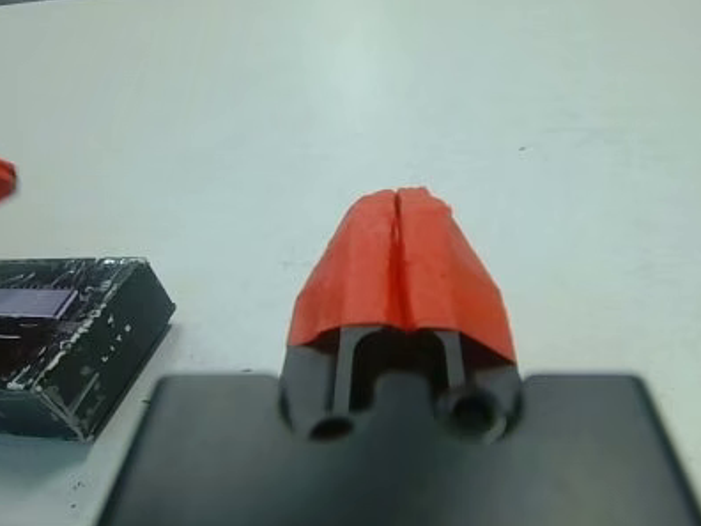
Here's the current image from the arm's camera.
depth of pixel x=439, y=181
(Unit: cm)

About 23.2 cm.

Quick sanity check: pixel x=606, y=254 more than 10 cm out from the camera? Write 1 for yes and 0 for no.

1

From the camera, how far is pixel x=443, y=117, in cm?

I'd say 27.7 cm.

Tell me how far it is between pixel x=68, y=277 and pixel x=498, y=18. (Unit: cm)

Looks like 34.0 cm.

